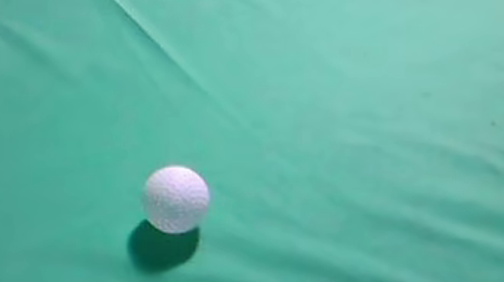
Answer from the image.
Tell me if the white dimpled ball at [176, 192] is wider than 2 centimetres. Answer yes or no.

yes

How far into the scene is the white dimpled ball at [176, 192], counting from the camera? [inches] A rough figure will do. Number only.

16

